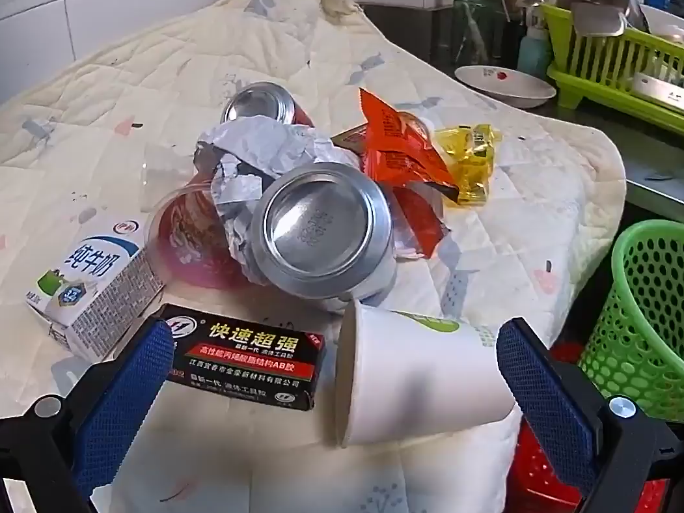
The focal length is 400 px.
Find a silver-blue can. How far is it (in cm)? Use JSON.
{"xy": [323, 231], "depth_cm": 17.5}
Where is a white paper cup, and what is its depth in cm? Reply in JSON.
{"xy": [417, 377], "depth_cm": 16.1}
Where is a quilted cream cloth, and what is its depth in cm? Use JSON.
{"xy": [215, 498], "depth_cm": 15.8}
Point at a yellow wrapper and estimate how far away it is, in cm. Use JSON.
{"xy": [472, 156], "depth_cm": 34.4}
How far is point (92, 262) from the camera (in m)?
0.240
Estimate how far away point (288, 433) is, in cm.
19.3
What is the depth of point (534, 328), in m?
0.250
